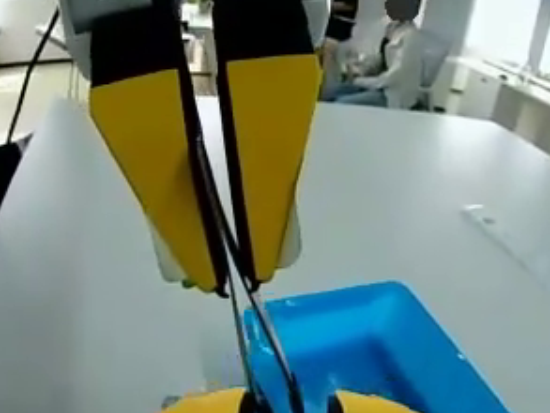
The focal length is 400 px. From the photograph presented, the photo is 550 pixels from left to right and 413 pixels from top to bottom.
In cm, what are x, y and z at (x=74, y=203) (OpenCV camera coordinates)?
(-21.3, -0.4, 38.4)

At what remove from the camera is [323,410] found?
0.226 meters

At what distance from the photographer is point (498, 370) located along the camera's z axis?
267 millimetres

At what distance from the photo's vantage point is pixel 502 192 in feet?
1.936

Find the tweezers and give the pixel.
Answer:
(291, 382)

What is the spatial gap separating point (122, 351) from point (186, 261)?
21.0cm

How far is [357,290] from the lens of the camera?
0.260 m

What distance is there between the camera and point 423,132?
80.2 cm

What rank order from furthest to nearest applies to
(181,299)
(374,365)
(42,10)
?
(42,10) → (181,299) → (374,365)

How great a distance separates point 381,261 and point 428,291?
0.183 feet

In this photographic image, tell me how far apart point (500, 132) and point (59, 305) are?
1124 millimetres

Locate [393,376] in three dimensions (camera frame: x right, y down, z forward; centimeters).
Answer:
(8.3, 12.1, 25.5)

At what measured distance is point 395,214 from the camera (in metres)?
0.466

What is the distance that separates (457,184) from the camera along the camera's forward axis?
23.02 inches

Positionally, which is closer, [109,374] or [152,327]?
[109,374]

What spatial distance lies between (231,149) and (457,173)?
2.085 feet

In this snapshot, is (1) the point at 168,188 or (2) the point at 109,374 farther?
(2) the point at 109,374

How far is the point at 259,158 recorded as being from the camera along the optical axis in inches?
3.07
